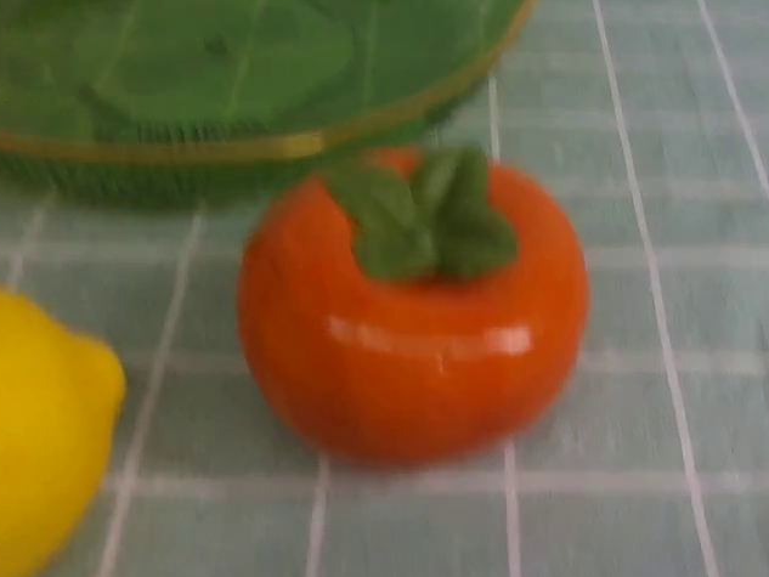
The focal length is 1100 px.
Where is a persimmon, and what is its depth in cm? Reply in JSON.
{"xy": [414, 281], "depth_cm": 25.9}
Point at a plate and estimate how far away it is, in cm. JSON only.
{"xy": [177, 7], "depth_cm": 45.3}
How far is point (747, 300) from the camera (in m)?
0.343
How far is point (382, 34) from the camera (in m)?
0.450
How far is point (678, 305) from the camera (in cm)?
33.9
